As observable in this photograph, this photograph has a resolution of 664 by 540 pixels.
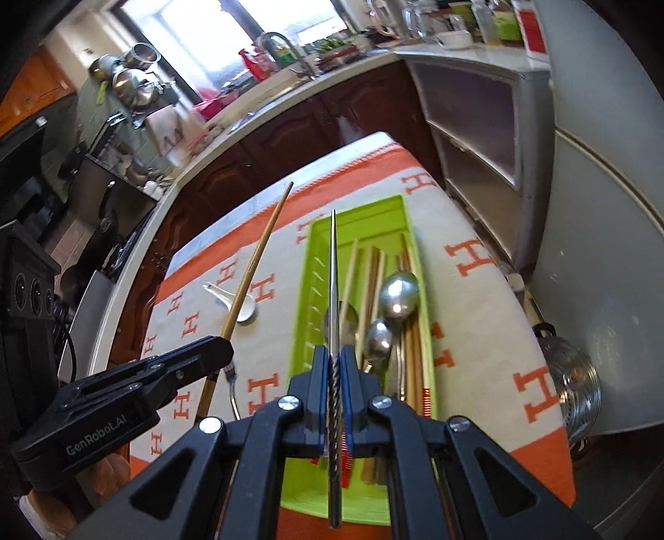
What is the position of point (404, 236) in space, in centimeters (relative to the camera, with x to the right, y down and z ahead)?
(8.2, -5.6, 28.0)

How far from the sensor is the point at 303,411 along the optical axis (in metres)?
0.079

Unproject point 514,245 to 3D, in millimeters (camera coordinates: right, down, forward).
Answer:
(576, -129, 650)

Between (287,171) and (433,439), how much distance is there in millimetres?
1103

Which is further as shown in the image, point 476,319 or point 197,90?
point 197,90

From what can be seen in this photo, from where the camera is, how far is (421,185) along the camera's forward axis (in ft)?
1.037

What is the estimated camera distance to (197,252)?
0.561 metres

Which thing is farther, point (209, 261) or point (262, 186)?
point (262, 186)

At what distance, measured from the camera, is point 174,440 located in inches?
10.86

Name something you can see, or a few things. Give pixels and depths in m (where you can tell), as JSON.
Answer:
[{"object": "metal chopstick", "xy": [333, 270], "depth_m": 0.151}, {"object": "metal steamer pot", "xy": [577, 391]}]

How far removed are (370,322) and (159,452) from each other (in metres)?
0.399

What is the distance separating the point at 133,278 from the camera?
0.595m

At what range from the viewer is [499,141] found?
0.458 metres

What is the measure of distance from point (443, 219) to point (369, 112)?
0.838m

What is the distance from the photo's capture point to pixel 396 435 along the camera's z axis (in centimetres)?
6.3

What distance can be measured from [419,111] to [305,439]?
1157 mm

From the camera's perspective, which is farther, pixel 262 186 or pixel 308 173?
pixel 262 186

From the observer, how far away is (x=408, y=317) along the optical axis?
0.716 feet
